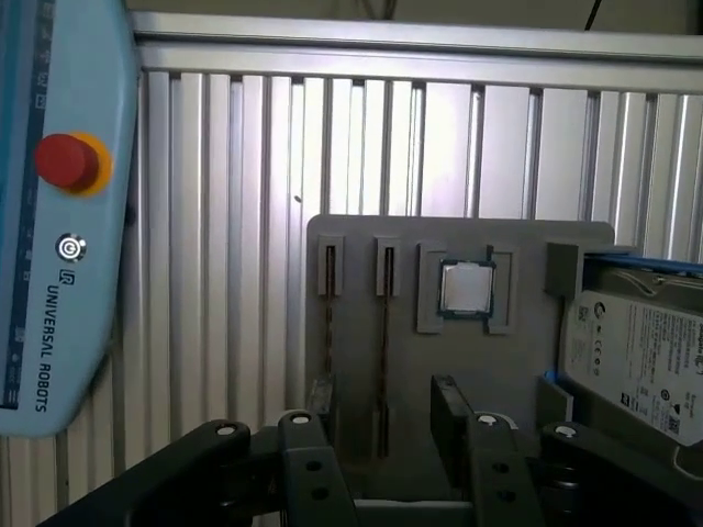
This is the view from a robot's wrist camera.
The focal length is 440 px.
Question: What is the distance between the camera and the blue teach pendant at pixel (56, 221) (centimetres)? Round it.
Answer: About 25 centimetres.

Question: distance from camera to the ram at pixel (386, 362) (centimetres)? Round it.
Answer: Estimated at 29 centimetres.

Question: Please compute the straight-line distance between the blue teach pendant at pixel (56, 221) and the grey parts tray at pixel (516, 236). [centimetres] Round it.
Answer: I get 28 centimetres.

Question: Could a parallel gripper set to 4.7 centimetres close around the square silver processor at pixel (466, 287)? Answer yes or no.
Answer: Yes.

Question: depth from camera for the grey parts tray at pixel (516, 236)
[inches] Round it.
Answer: Somewhere near 11 inches.

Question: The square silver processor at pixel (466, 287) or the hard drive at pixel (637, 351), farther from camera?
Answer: The square silver processor, it's more distant.

